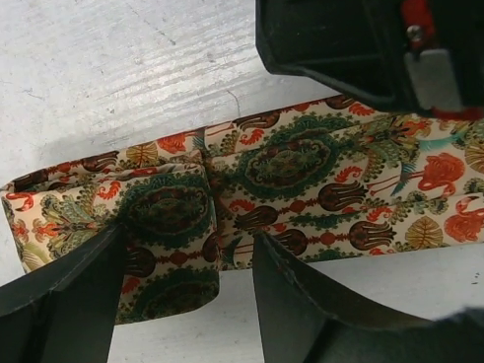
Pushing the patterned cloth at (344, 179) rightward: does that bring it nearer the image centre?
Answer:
no
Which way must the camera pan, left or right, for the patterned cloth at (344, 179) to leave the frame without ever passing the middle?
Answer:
left
